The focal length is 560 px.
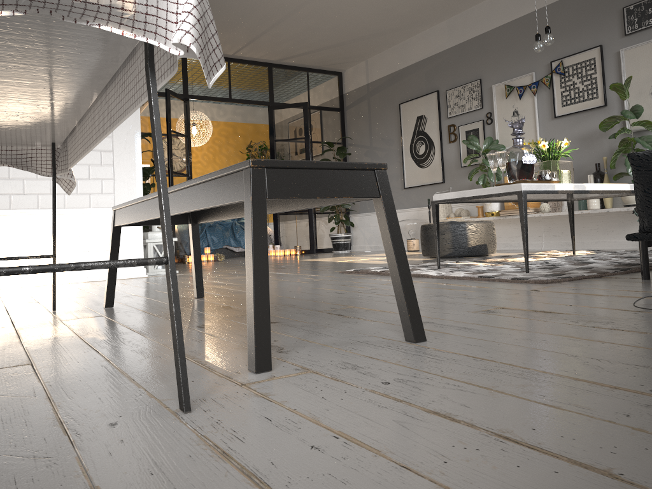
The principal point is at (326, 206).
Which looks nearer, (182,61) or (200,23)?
(200,23)

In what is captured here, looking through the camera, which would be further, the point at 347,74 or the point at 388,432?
the point at 347,74

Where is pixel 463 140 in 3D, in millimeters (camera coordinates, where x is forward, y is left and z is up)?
(6519, -1595, 759)

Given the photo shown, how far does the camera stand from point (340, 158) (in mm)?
9330

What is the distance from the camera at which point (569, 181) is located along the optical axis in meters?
3.68

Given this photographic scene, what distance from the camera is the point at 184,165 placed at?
306 inches

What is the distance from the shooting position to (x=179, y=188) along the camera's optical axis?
1701 mm

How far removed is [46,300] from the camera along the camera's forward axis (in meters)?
3.06

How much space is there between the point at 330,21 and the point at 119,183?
3726 millimetres

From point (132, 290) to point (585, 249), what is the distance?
14.5 ft

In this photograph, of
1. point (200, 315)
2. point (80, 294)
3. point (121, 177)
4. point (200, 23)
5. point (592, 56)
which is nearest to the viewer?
point (200, 23)

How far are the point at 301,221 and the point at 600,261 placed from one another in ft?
17.5

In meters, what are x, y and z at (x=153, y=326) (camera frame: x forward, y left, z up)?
(1.89, 0.58, -0.41)

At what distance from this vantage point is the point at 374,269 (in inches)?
151

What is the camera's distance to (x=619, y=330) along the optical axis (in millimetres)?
1415

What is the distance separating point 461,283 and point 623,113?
3.12m

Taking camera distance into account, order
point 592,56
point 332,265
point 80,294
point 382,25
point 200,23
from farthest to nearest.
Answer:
1. point 382,25
2. point 592,56
3. point 332,265
4. point 80,294
5. point 200,23

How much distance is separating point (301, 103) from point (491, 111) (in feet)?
9.92

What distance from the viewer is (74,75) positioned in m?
1.51

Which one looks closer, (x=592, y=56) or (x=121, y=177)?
(x=121, y=177)

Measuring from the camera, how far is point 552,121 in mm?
6022

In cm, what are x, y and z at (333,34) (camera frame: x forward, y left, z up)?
(765, -10, 233)

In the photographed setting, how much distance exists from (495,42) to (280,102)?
11.4 ft
